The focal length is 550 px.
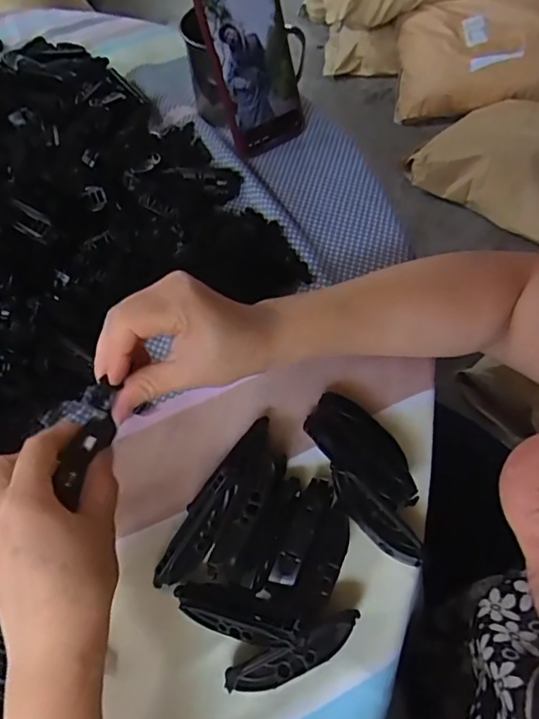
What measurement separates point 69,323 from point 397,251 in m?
0.279

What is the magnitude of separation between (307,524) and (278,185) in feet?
1.057

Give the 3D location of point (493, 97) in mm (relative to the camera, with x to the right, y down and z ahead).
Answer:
(746, -871, 1836)

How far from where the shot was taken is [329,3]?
206.1 centimetres

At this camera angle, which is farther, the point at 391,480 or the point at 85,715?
the point at 391,480

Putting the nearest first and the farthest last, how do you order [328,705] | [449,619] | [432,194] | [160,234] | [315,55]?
[328,705]
[160,234]
[449,619]
[432,194]
[315,55]

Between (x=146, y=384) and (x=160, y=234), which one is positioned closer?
(x=146, y=384)

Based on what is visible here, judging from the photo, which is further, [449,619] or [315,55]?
[315,55]

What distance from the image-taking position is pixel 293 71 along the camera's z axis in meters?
0.549

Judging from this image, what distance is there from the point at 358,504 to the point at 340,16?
1905 millimetres

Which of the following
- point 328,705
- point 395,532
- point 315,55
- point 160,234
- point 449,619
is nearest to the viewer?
point 328,705

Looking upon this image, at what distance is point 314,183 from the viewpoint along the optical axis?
0.525 m

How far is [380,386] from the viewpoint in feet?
1.342

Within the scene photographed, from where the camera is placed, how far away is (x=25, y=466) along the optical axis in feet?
0.931

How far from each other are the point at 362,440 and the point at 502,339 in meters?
0.133

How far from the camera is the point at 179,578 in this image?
0.334 meters

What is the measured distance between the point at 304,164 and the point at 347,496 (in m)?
0.336

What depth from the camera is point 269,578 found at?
33.2 cm

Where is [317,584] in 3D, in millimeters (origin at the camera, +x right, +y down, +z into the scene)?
(28, 132, 324)

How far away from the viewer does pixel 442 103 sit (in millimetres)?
1839

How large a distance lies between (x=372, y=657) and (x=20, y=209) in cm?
38.9

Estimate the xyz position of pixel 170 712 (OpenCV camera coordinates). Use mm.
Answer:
(-55, 194, 303)

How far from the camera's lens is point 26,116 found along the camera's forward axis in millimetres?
459
